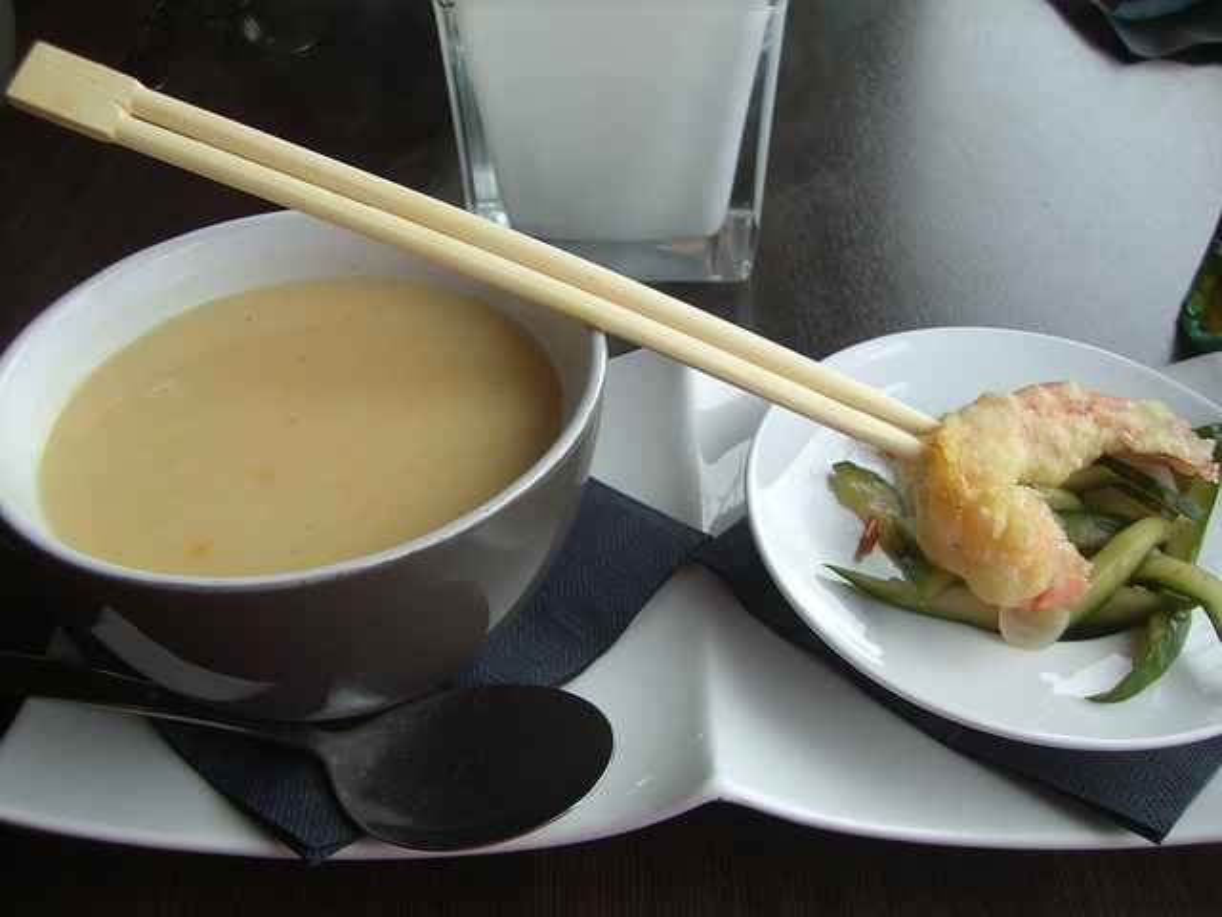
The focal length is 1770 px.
Out of the gray bowl exterior at (340, 614) and the fried shrimp at (1014, 459), closest to the camera is the gray bowl exterior.
The estimated depth of the creamy yellow soup at (296, 426) from the camera is 0.376 metres.
Measured from the camera, the green vegetable at (921, 604) is 0.386 metres away.
From the camera's viewpoint, the farther of the point at (611, 102) and the point at (1005, 560) is the point at (611, 102).
Seen from the camera, the point at (1179, 629) lies at a depth of 0.377 metres.
The distance from the camera to the point at (293, 425) is 0.377 metres.
